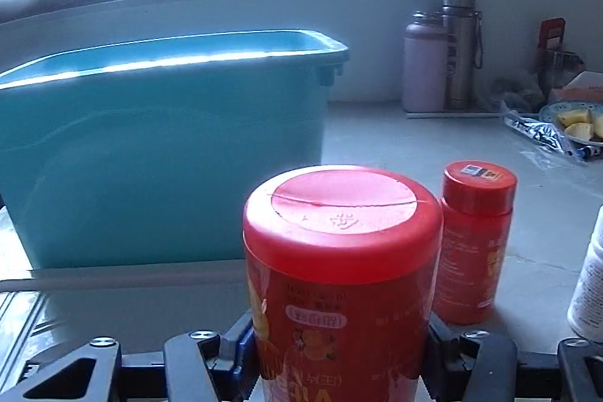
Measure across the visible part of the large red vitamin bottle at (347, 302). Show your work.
Real size ≈ 4.4 cm
Opposite edges: (249, 302), (432, 302)
Apparent size = 432 - 249 = 183 px
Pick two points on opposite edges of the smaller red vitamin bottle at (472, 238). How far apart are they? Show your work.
Real size ≈ 11.8 cm
Opposite edges: (461, 325), (482, 161)
Apparent size = √((482 - 461)² + (325 - 161)²) = 165 px
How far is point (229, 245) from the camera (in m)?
0.36
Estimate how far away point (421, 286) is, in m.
0.10
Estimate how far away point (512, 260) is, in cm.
39.7
